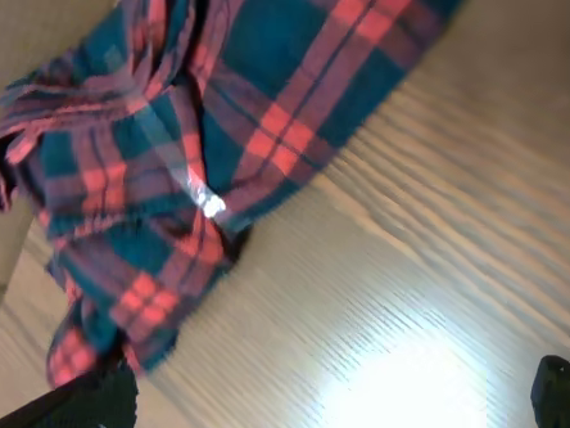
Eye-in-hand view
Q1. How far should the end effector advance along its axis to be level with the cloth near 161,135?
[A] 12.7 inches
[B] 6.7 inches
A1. B

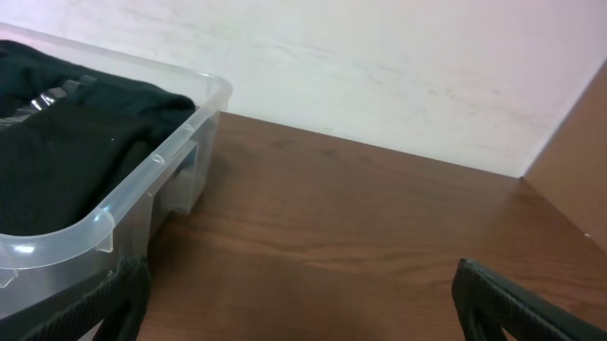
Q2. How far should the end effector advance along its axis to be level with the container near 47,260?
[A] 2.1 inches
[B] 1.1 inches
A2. B

